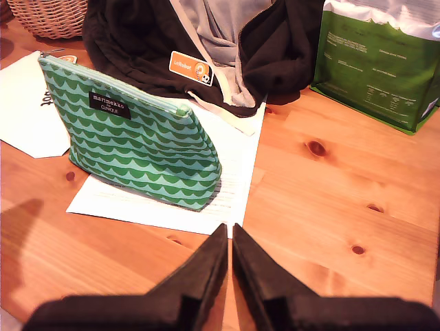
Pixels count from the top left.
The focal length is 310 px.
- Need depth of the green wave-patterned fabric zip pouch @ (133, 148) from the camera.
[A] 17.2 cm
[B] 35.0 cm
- [B]
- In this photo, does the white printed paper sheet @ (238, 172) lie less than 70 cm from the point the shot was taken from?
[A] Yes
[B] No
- [A]
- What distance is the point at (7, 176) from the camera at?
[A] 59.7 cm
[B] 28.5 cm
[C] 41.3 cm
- [C]
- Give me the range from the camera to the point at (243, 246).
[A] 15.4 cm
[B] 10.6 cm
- [B]
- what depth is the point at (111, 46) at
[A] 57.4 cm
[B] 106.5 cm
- [A]
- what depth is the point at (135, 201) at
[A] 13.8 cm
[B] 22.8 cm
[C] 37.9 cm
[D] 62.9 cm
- [C]
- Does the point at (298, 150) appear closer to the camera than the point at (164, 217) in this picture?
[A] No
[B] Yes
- [A]
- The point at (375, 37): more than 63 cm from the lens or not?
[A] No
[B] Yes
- [A]
